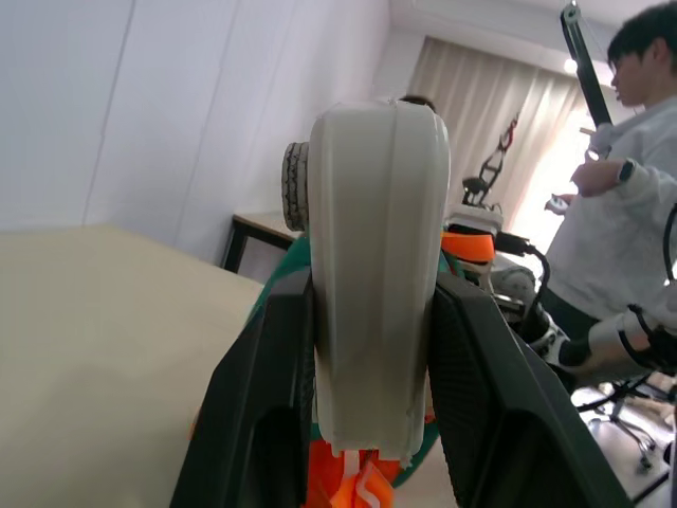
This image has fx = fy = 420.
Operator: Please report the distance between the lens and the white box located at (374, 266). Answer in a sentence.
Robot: The white box located at (374, 266) appears at a camera distance of 8 centimeters.
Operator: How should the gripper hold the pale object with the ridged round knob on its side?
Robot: By its flat sides, avoiding the knob.
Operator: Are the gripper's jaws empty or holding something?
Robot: The jaws are holding a white object between them.
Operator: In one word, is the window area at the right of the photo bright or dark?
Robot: Bright
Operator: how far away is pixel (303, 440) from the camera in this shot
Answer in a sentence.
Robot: The scene depth at pixel (303, 440) is 7 centimeters.
